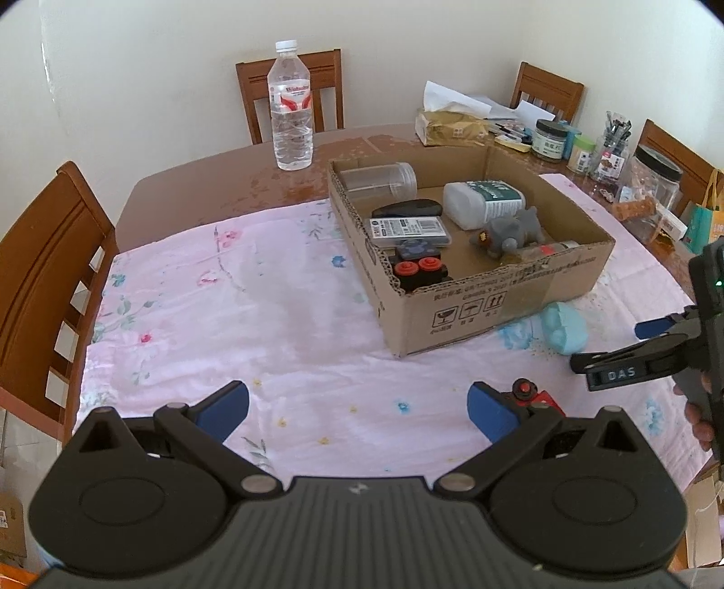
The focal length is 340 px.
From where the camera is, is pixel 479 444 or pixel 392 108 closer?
pixel 479 444

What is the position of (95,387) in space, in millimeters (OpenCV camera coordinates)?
(-250, 78, 241)

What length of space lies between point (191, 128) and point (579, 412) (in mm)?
1348

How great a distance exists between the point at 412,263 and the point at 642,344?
202 millimetres

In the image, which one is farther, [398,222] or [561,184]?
[561,184]

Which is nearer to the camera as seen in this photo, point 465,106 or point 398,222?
point 398,222

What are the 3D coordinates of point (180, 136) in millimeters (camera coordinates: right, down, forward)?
(-662, -627, 1016)

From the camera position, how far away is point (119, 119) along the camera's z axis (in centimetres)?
85.8

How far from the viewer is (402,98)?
1226 mm

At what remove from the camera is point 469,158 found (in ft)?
1.41

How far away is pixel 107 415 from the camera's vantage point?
7.4 centimetres

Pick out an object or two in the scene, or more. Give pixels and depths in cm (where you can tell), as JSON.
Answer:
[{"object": "grey plush", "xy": [509, 234], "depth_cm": 29.7}, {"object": "flat labelled case", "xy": [410, 229], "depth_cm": 34.3}, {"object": "white bottle", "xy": [484, 202], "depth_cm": 33.1}, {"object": "box", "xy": [498, 299], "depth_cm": 25.6}, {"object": "clear jar", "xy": [378, 179]}, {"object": "red toy", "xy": [532, 397]}]

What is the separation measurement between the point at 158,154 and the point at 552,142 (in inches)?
50.19

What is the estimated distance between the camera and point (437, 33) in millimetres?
1031

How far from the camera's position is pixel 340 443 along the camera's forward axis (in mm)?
225

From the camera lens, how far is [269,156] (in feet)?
1.85

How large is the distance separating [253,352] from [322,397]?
7.2 centimetres

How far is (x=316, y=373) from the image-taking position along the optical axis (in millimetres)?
262
